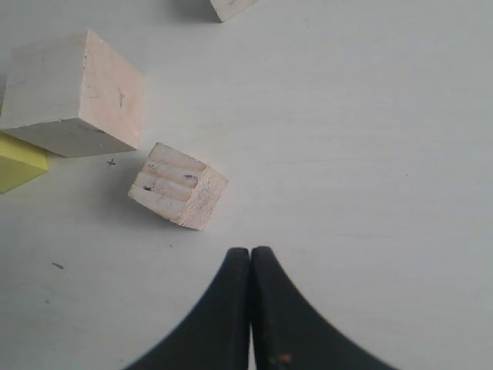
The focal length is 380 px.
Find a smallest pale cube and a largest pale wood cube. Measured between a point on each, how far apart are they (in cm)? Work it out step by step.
Smallest pale cube: at (175, 185), depth ≈ 28.6 cm
Largest pale wood cube: at (72, 103), depth ≈ 29.3 cm
Difference across the image ≈ 10.1 cm
Depth difference = 29.3 − 28.6 = 0.7 cm
Total distance = √(difference across the image² + depth difference²) = √(10.1² + 0.7²) = 10.1 cm
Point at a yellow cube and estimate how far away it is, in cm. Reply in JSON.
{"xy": [23, 161], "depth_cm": 36.4}
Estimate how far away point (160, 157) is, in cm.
29.7
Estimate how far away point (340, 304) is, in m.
0.28
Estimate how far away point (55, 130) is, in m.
0.31
